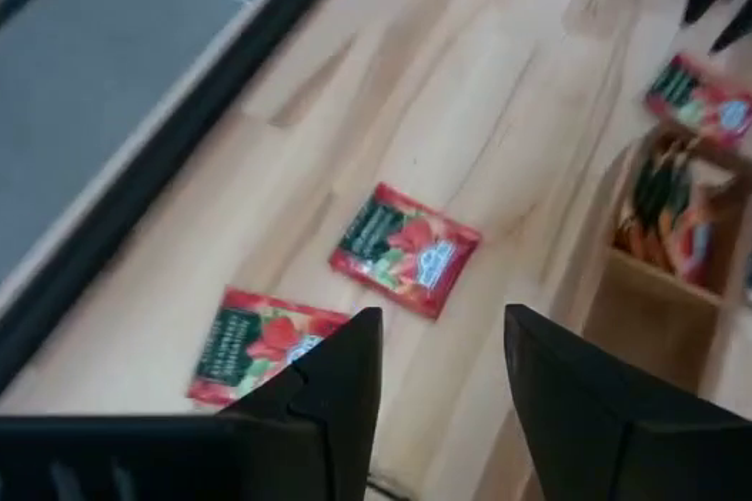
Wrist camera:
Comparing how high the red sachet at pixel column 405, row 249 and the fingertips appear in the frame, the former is higher.
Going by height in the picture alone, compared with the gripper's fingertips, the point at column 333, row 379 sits lower.
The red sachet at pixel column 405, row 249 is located 7 in from the end effector's fingertips.
